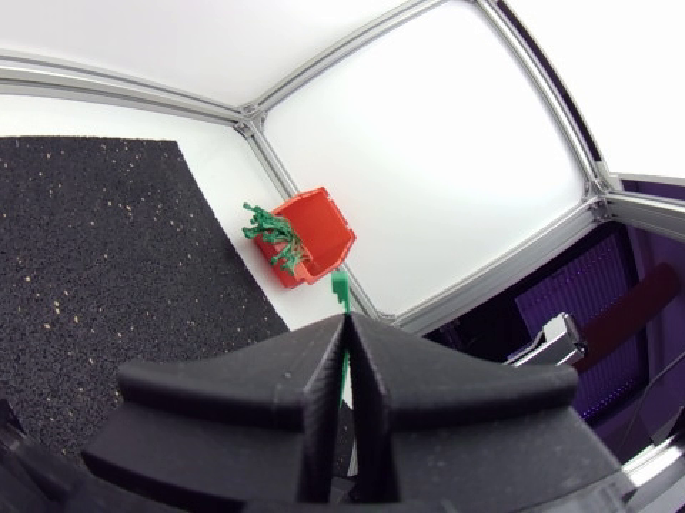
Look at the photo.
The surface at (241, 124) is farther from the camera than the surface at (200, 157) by 21.9cm.
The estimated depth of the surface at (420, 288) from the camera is 87.2cm.
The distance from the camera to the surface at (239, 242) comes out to 53.9cm.
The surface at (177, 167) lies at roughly 45.3cm from the camera.
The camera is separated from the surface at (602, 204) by 66.1cm.
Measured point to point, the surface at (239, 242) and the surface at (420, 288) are 52.6cm apart.
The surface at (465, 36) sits 66.6cm from the camera.
